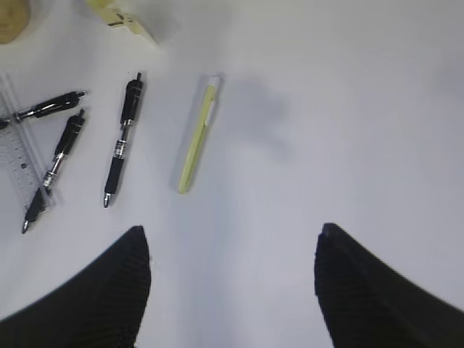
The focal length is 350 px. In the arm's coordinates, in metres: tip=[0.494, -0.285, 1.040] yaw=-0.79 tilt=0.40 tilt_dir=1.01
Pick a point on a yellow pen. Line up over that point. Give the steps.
Yellow pen: at (208, 103)
Spot straight below the gripper: (248, 174)
Offset right in the picture ≈ -0.041 m
Offset up in the picture ≈ 0.073 m
Picture right, in the arm's axes = (cos(yaw), sin(yaw)) = (cos(-0.79), sin(-0.79)) = (0.704, -0.710)
Picture up, in the arm's axes = (-sin(yaw), cos(yaw)) = (0.710, 0.704)
Move = offset right × picture right + offset up × picture up = -0.041 × (0.704, -0.710) + 0.073 × (0.710, 0.704) = (0.023, 0.081) m
New position = tip + move = (0.494, -0.285) + (0.023, 0.081) = (0.517, -0.204) m
Length of the move = √(0.023² + 0.081²) = 0.084 m
Lined up to begin with (within 0.02 m)? 0.084 ≥ 0.02, so no
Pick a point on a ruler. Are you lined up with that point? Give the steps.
Ruler: at (18, 161)
Spot straight below the gripper: (248, 174)
Offset right in the picture ≈ -0.252 m
Offset up in the picture ≈ 0.014 m
Picture right, in the arm's axes = (cos(yaw), sin(yaw)) = (cos(-0.79), sin(-0.79)) = (0.704, -0.710)
Picture up, in the arm's axes = (-sin(yaw), cos(yaw)) = (0.710, 0.704)
Move = offset right × picture right + offset up × picture up = -0.252 × (0.704, -0.710) + 0.014 × (0.710, 0.704) = (-0.167, 0.189) m
New position = tip + move = (0.494, -0.285) + (-0.167, 0.189) = (0.327, -0.096) m
Length of the move = √((-0.167)² + 0.189²) = 0.252 m
Lined up (within 0.02 m)? 0.252 ≥ 0.02, so no
